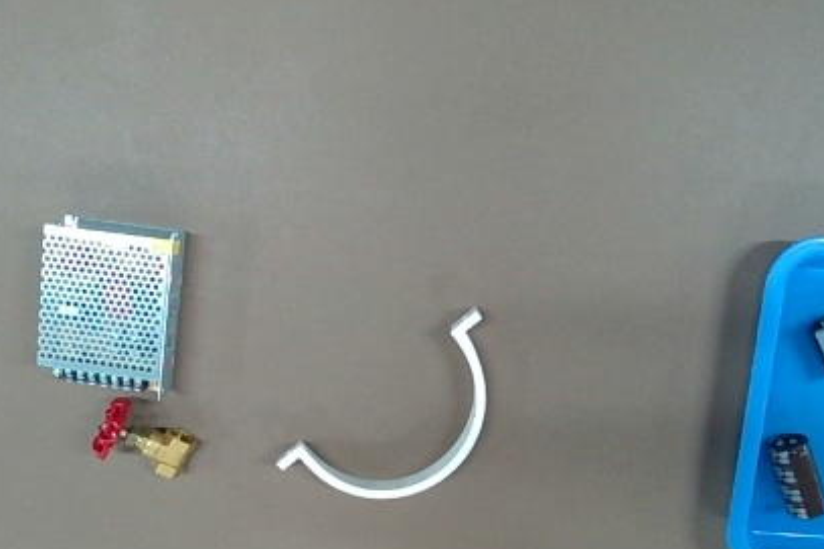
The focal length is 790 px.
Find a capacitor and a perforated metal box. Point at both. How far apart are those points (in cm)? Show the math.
Capacitor: at (792, 452), depth ≈ 59.1 cm
Perforated metal box: at (112, 276), depth ≈ 58.8 cm
Difference in the image plane ≈ 53.1 cm
Depth difference = 59.1 − 58.8 = 0.3 cm
Straight-line distance = √(difference in the image plane² + depth difference²) = √(53.1² + 0.3²) = 53.1 cm
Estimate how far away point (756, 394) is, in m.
0.583
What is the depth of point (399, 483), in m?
0.638
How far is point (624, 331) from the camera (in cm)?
61.3
